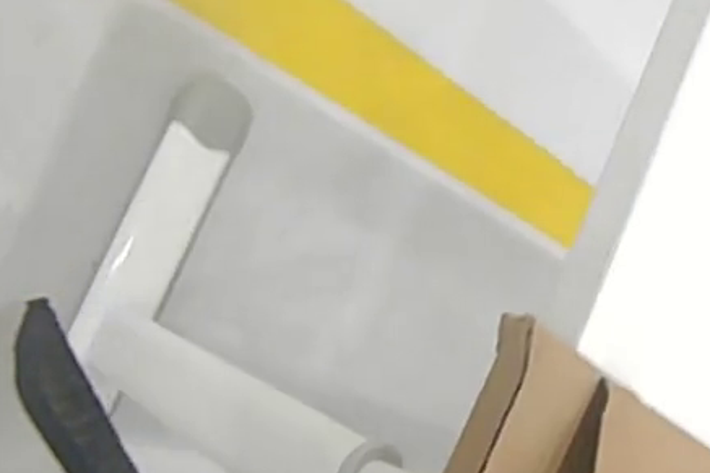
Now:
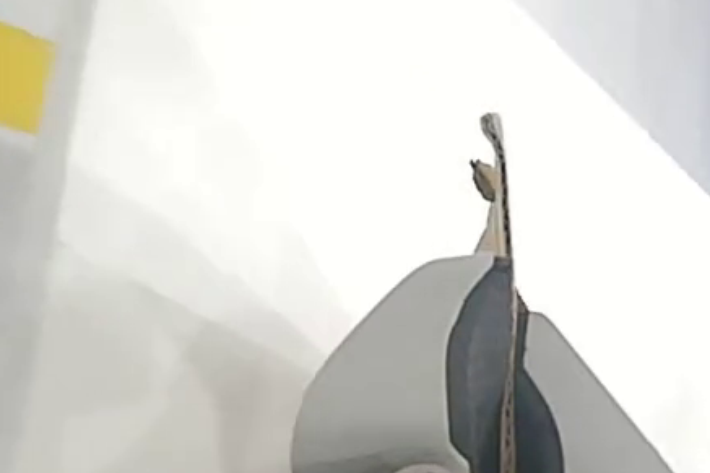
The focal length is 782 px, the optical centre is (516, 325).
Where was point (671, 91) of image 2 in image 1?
out of view
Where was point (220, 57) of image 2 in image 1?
out of view
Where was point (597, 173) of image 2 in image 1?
out of view
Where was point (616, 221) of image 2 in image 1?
out of view
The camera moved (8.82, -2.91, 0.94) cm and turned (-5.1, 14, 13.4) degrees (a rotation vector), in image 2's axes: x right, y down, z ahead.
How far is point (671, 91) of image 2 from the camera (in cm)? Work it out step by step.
Same point in image 1: out of view, so can't triangulate
Depth by eye ≈ 241.0 cm
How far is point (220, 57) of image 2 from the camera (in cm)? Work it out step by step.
Same point in image 1: out of view, so can't triangulate
Depth by eye ≈ 21.8 cm
